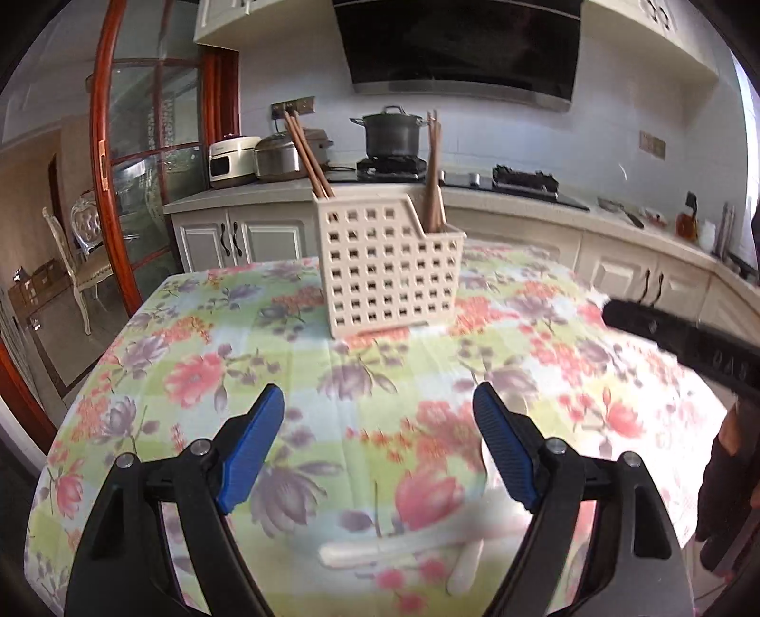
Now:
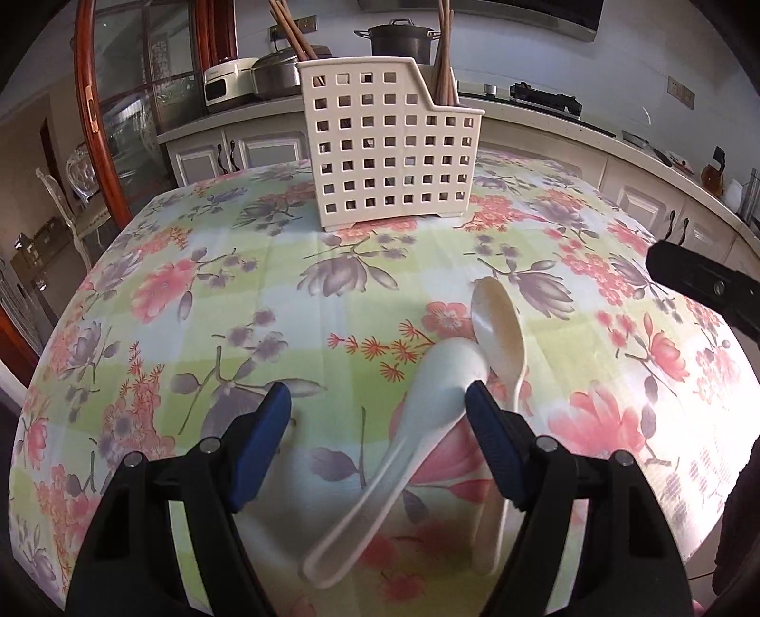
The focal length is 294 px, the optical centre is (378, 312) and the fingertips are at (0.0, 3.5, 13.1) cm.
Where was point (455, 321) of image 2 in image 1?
[441, 416]
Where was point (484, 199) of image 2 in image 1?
[467, 301]
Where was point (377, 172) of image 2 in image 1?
[378, 293]
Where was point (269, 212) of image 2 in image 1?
[283, 316]
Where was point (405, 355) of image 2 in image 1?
[404, 443]
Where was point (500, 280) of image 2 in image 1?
[477, 380]
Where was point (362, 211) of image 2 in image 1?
[365, 324]
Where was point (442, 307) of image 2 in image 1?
[431, 405]
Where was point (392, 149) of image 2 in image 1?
[390, 274]
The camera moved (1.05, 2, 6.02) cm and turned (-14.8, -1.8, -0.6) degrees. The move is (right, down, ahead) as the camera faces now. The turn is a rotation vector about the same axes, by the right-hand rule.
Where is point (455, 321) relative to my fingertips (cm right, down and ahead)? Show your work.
In image 1: (441, 416)
Lens distortion: too large to triangulate
Depth by eye ≈ 17.6 cm
Right of the camera = (x - centre x) · depth / focal length = (455 - 378) · 17.6 / 294 = 4.6 cm
Down from the camera = (y - centre y) · depth / focal length = (321 - 312) · 17.6 / 294 = 0.5 cm
From the fingertips = (right, down, depth) - fingertips = (4.6, 0.5, 17.6) - (0.0, 3.5, 13.1) = (4.6, -3.0, 4.5) cm
Between the fingers? no
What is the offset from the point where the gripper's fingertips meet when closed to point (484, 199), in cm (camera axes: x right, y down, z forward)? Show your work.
In image 1: (467, 301)
Lens distortion: too large to triangulate
Depth by eye ≈ 30.5 cm
Right of the camera ≈ 12.2 cm
Down from the camera ≈ -13.1 cm
From the fingertips = (right, down, depth) - fingertips = (12.2, -13.1, 30.5) - (0.0, 3.5, 13.1) = (12.2, -16.6, 17.4) cm
Between the fingers? no
